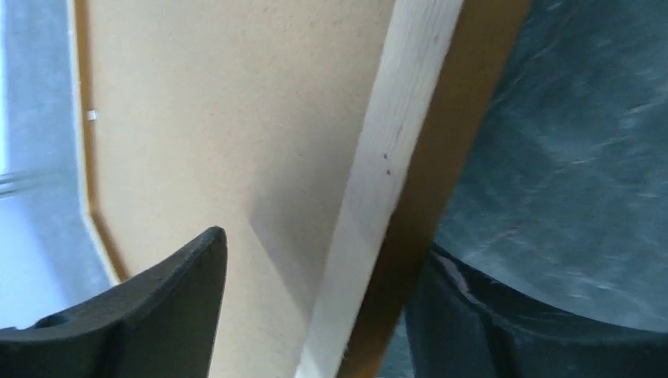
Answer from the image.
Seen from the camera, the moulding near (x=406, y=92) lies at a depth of ten centimetres.
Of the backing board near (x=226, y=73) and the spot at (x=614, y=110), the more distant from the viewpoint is the backing board near (x=226, y=73).
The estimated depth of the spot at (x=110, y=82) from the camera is thirty-one centimetres.
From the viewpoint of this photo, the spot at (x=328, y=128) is fifteen centimetres away.
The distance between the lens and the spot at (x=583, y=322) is seven centimetres.
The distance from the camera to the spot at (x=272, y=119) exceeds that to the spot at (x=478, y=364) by ten centimetres.
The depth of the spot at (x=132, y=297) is nine centimetres.
